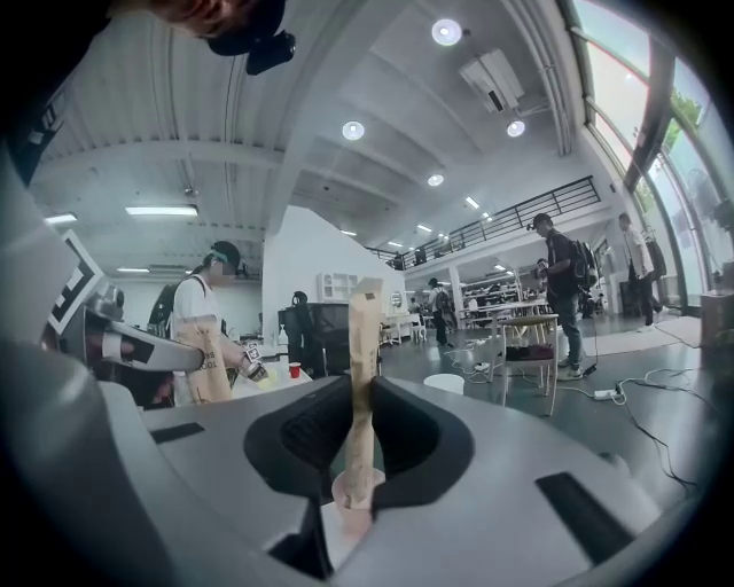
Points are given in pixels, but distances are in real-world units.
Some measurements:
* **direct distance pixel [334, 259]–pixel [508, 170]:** 5.94 m
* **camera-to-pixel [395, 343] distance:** 4.47 m
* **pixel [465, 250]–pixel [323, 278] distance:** 4.41 m
